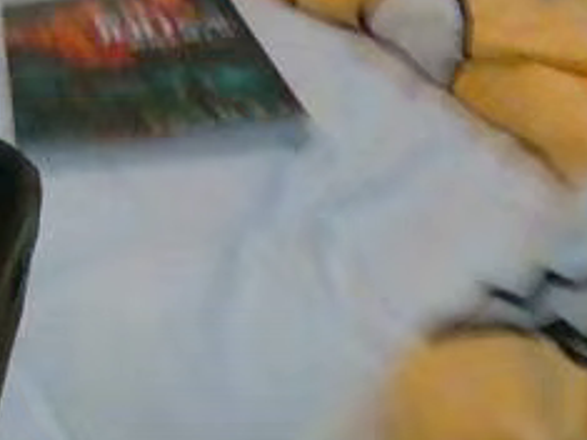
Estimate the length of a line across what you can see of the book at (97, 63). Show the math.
Physical size ≈ 13.9 cm
Edges: (7, 70), (264, 51)
Size in the image = √((264 − 7)² + (70 − 51)²) = 258 px
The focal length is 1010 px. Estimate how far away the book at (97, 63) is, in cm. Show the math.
Depth = focal length × physical size ÷ size in the image = 1010 × 13.9 ÷ 258 = 54.4 cm
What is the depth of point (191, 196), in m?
0.450
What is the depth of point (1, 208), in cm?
9.2
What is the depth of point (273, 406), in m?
0.359
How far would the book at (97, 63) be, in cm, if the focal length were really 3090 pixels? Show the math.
Depth = focal length × physical size ÷ size in the image = 3090 × 13.9 ÷ 258 = 166.5 cm
